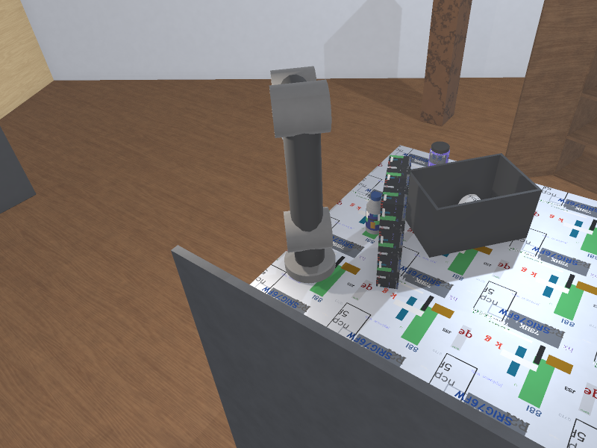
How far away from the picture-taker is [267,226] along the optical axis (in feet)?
8.506

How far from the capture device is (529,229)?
136.2 cm

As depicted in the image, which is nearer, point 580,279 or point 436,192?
point 580,279

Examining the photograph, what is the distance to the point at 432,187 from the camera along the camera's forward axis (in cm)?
139.5

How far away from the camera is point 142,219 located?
8.922ft

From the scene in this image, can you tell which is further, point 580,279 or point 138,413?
point 138,413

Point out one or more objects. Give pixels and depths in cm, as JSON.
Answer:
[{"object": "jar", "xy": [439, 153], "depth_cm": 156.7}, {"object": "bottle", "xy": [373, 213], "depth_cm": 134.3}, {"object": "box", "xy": [392, 221], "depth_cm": 107.7}]

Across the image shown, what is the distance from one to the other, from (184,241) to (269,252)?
1.620 feet

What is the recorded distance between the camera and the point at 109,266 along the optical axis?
2428 mm

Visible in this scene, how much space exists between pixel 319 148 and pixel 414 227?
0.494 meters

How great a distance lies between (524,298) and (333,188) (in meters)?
1.755

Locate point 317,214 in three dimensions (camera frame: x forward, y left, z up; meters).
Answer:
(1.142, -0.047, 0.023)

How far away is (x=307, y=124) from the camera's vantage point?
938 millimetres

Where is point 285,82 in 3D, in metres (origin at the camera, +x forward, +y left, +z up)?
(1.131, 0.032, 0.349)

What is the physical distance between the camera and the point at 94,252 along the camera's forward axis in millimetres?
2525

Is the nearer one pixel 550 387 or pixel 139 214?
pixel 550 387

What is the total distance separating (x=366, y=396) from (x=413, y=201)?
2.222ft

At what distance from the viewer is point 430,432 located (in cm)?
74.7
